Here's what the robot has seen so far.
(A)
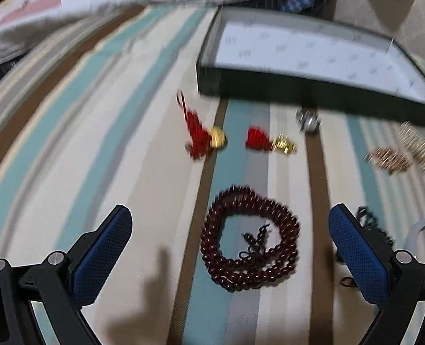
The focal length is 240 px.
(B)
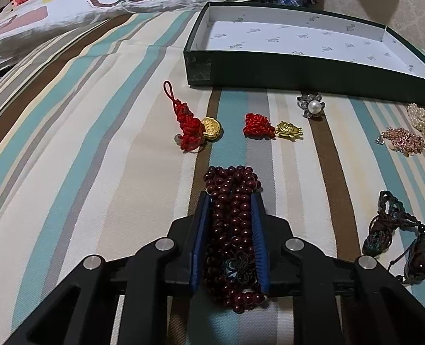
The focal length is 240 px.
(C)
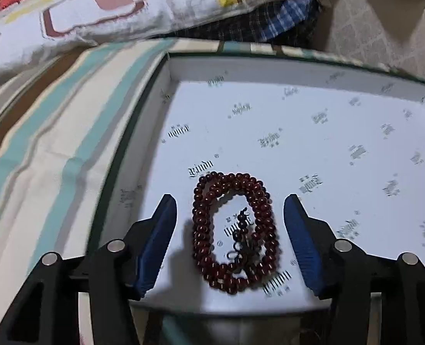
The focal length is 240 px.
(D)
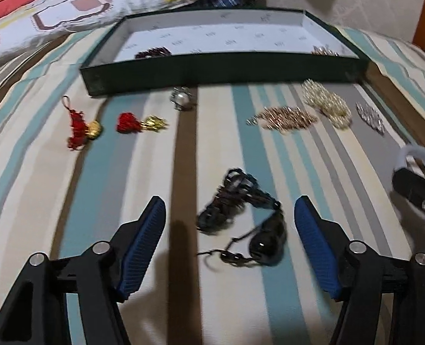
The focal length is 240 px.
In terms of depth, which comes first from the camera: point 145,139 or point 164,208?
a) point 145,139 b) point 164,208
b

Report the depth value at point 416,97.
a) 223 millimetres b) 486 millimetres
a

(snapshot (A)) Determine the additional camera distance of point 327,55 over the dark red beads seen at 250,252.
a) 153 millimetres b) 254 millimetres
a

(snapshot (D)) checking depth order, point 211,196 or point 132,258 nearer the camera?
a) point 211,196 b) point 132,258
b

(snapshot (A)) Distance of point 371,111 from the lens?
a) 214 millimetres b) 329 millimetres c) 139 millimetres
a

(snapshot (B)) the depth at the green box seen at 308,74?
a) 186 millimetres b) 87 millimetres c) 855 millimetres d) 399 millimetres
a

